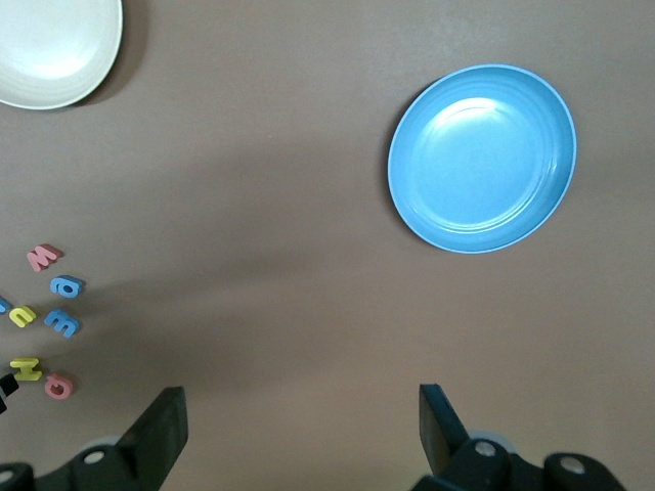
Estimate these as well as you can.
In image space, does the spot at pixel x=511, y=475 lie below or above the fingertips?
Below.
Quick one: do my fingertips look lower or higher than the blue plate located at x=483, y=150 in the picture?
Lower.
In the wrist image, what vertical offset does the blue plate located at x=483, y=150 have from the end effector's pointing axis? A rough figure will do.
Up: 13 centimeters.
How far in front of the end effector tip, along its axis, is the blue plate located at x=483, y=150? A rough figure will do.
28 centimeters.
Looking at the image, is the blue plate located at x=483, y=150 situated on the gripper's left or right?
Right.
